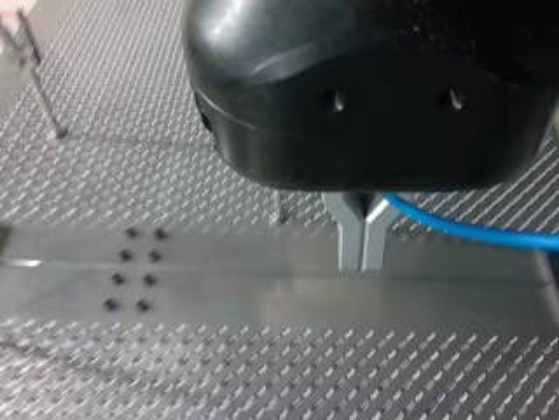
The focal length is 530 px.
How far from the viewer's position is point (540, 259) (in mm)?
559

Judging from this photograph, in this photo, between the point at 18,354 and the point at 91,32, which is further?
the point at 91,32

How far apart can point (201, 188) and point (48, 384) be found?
26.0cm

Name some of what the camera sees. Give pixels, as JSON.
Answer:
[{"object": "blue cable", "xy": [510, 237]}]

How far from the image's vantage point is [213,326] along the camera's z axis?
510mm

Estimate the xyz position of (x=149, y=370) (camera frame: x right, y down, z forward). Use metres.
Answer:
(-0.116, 0.143, 0.483)

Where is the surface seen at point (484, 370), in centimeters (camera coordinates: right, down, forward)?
(18.9, 14.8, 47.7)

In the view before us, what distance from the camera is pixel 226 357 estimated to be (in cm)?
48.9

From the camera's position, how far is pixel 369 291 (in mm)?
535

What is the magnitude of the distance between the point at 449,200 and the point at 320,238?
0.168m

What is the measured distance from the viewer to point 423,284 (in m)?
0.540

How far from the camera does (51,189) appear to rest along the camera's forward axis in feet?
2.062

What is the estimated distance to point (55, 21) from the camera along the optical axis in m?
0.870

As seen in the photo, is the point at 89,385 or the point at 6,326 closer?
the point at 89,385

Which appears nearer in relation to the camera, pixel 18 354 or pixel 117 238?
pixel 18 354

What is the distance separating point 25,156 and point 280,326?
0.384m

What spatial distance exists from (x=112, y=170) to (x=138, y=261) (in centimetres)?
14.4

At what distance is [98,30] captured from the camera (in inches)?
33.62
